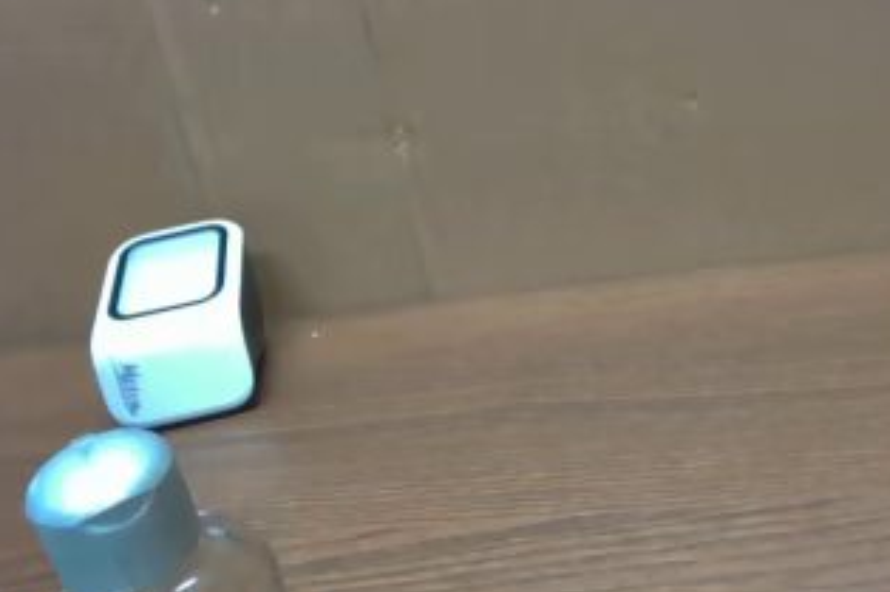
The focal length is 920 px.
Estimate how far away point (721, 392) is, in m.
0.48
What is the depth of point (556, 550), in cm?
39.4
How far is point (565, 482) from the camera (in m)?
0.44
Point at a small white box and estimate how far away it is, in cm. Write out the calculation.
Position in the image: (179, 329)
Opposite edges: (91, 342), (255, 309)
Apparent span = sqrt((255 - 91)^2 + (342 - 309)^2) = 167 px
Actual span ≈ 9.5 cm
Distance from the camera = focal length * actual span / apparent span = 920 * 9.5 / 167 = 52.3 cm
